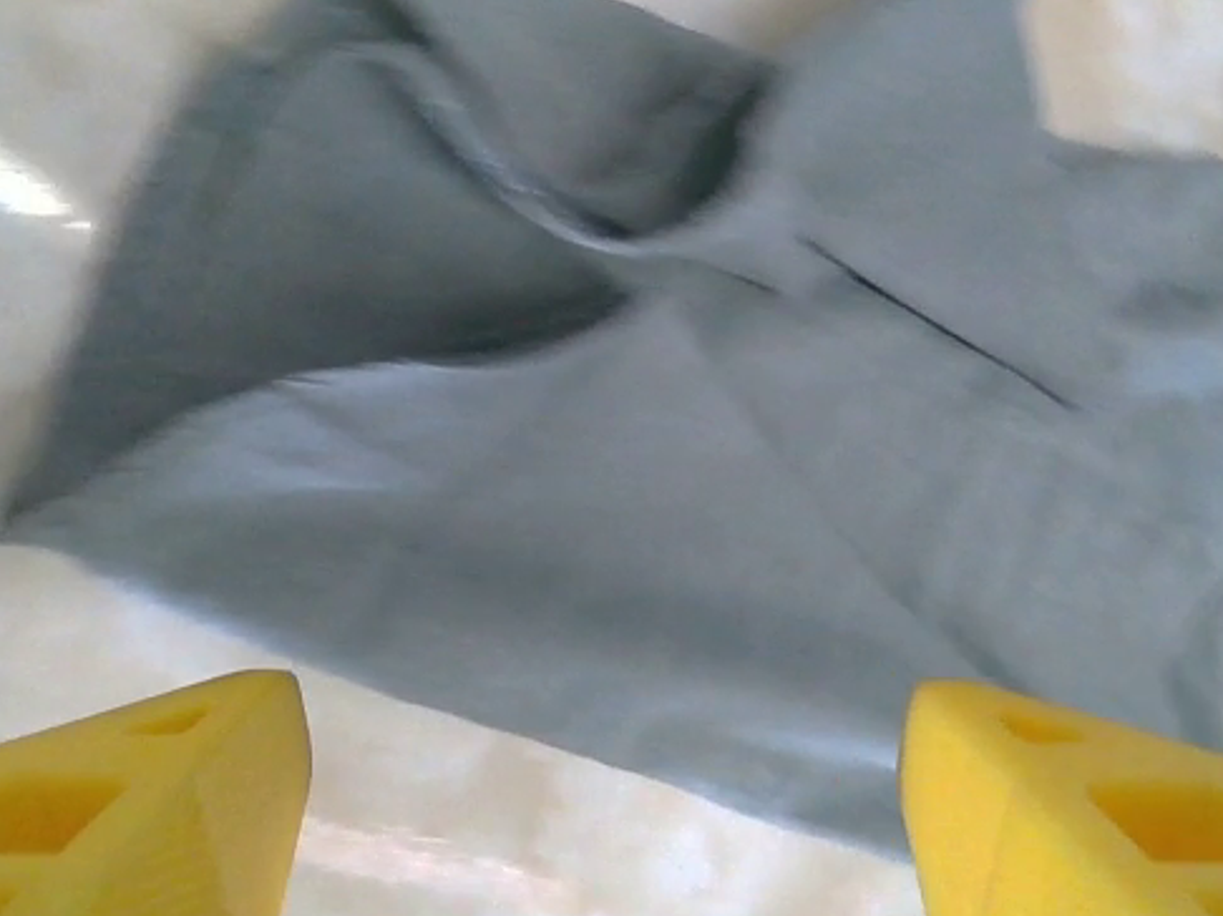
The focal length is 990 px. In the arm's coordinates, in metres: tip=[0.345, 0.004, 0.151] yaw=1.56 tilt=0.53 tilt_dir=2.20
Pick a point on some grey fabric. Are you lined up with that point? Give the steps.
Grey fabric: at (640, 393)
Going straight down, the gripper lands at: (348, 445)
Gap right in the picture ≈ 0.074 m
Gap up in the picture ≈ 0.004 m
Picture right, in the arm's axes = (cos(yaw), sin(yaw)) = (cos(1.56), sin(1.56)) = (0.011, 1.000)
Picture up, in the arm's axes = (-sin(yaw), cos(yaw)) = (-1.000, 0.011)
Move = gap right × picture right + gap up × picture up = 0.074 × (0.011, 1.000) + 0.004 × (-1.000, 0.011) = (-0.003, 0.074) m
Goal = tip + move = (0.345, 0.004) + (-0.003, 0.074) = (0.342, 0.078) m
Length of the move = √((-0.003)² + 0.074²) = 0.074 m
Lined up (within 0.02 m)? 0.074 ≥ 0.02, so no
